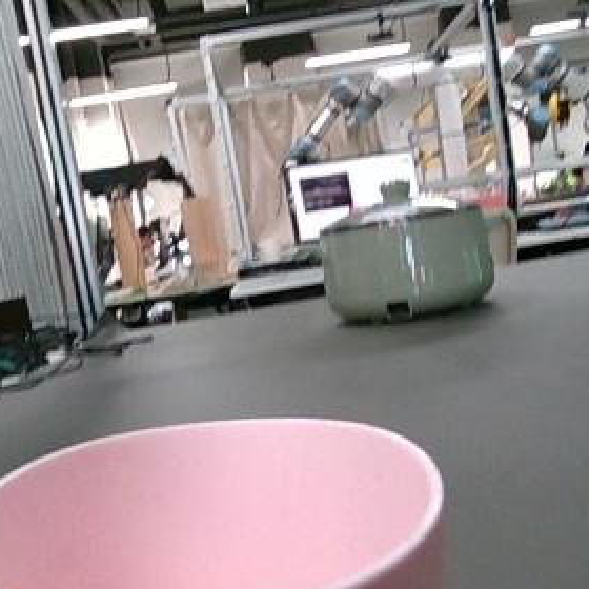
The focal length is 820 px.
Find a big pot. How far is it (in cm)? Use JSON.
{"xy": [413, 257], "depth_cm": 109.2}
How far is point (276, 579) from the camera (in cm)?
14.6
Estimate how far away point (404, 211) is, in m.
1.116
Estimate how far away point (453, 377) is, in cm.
68.7
